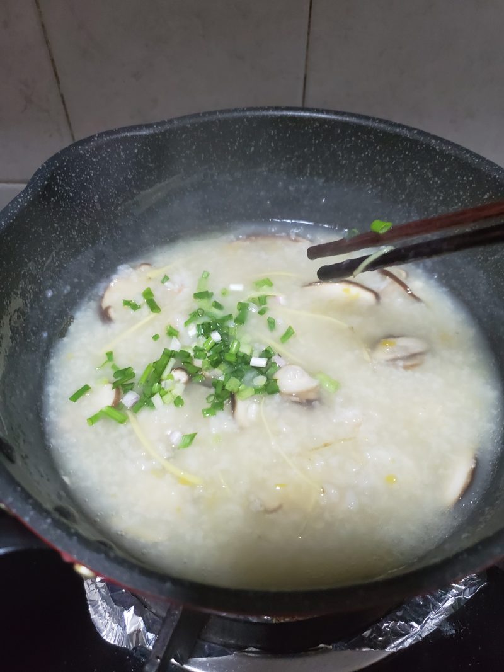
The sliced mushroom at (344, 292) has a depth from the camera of 46.7 cm.
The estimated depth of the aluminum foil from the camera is 36.9 cm.
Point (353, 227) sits 51.5 cm from the camera.
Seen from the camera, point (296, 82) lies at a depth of 47.3 cm.
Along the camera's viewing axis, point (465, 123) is 49.0 cm out.
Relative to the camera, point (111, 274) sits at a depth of 48.8 cm.
